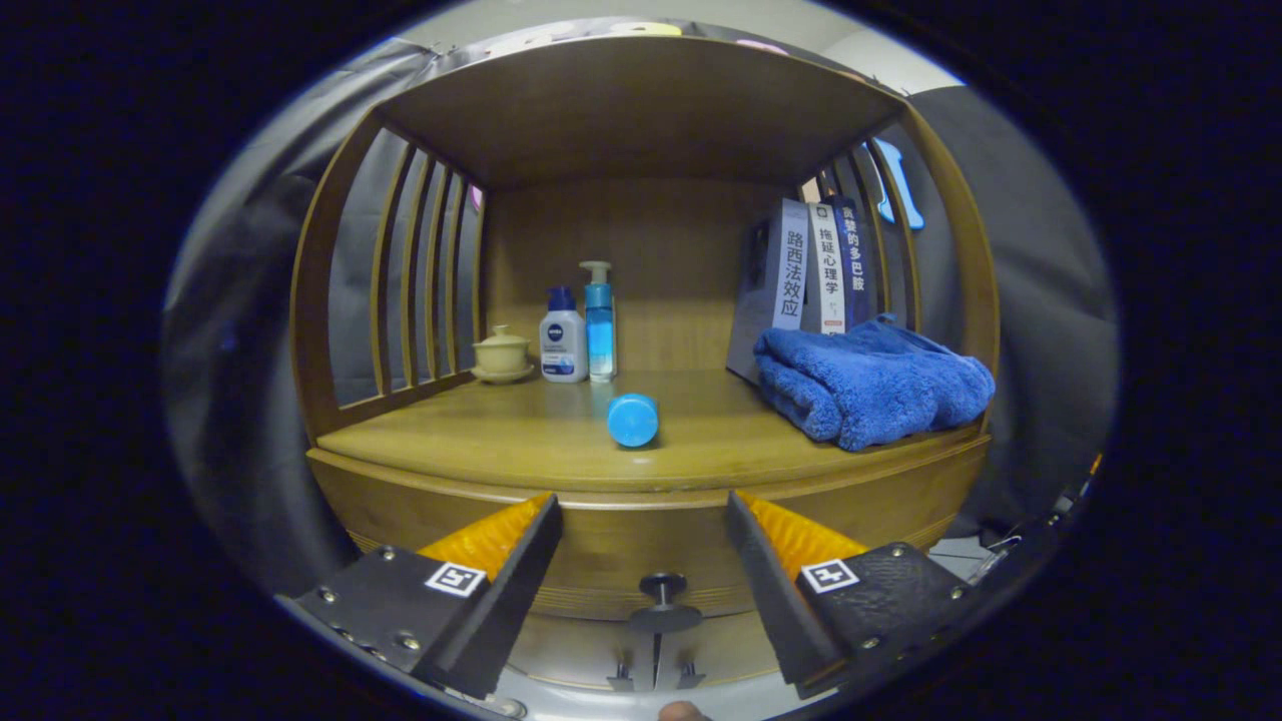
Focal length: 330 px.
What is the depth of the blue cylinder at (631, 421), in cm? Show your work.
Physical size ≈ 3.2 cm
Opposite edges: (606, 421), (658, 421)
Size in the image = 658 - 606 = 52 px
Depth = focal length * physical size / size in the image = 330 * 3.2 / 52 = 20.3 cm
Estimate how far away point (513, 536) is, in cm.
10.2
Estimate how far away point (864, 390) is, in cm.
16.7
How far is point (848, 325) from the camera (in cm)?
33.7
